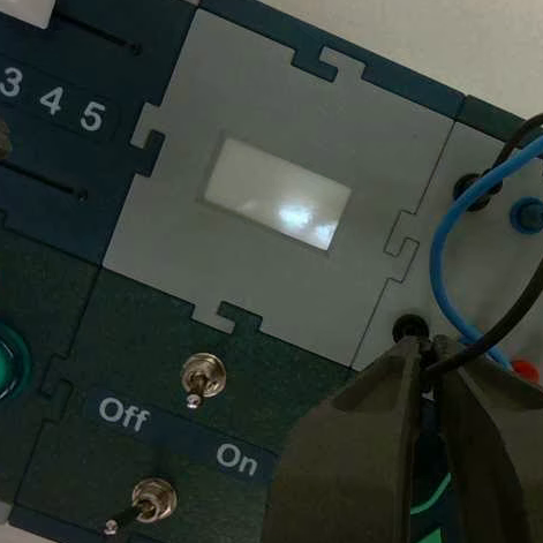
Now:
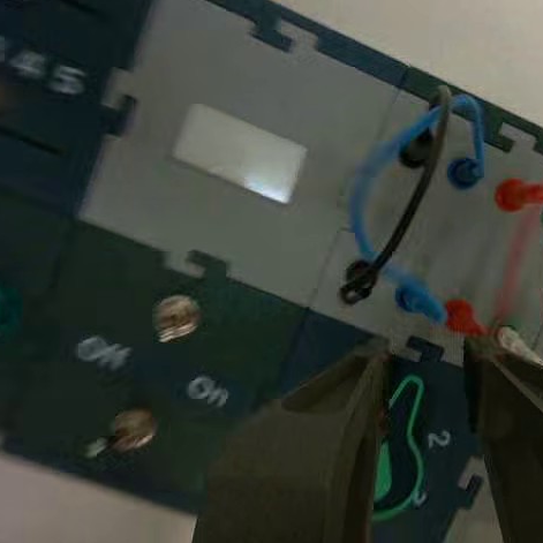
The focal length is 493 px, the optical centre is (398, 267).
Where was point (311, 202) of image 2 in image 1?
[355, 249]
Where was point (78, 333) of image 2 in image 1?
[98, 393]
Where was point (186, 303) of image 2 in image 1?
[214, 361]
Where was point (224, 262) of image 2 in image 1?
[257, 315]
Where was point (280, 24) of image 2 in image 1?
[325, 52]
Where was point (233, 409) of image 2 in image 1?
[264, 481]
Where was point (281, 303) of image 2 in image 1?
[320, 363]
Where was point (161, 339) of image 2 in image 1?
[187, 401]
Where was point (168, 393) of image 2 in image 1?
[192, 461]
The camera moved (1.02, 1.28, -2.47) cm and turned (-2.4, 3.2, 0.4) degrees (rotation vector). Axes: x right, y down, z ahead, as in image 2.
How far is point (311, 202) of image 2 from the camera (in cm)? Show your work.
Same point in image 1: (355, 249)
Lens distortion: small
Corrected for the turn = (355, 249) rotated by (2.4, -3.2, -0.4) degrees = (327, 228)
Shift in y = 228 - 202 = 26 px
Pixels from centre = 228 - 267 = -39 px
Depth = (focal length * move down - pixels from centre * move ahead) / shift = (493 * 1.28 - (-39) * (-2.47)) / 26 = (631.04 - 96.33) / 26 = 534.71 / 26 = 20.6 cm
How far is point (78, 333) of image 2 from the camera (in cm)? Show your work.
Same point in image 1: (98, 393)
Lens distortion: small
Corrected for the turn = (98, 393) rotated by (2.4, -3.2, -0.4) degrees = (63, 378)
Shift in y = 378 - 333 = 45 px
Pixels from centre = 378 - 267 = 111 px
Depth = (focal length * move down - pixels from centre * move ahead) / shift = (493 * 1.28 - 111 * (-2.47)) / 45 = (631.04 - (-274.17)) / 45 = 905.21 / 45 = 20.1 cm
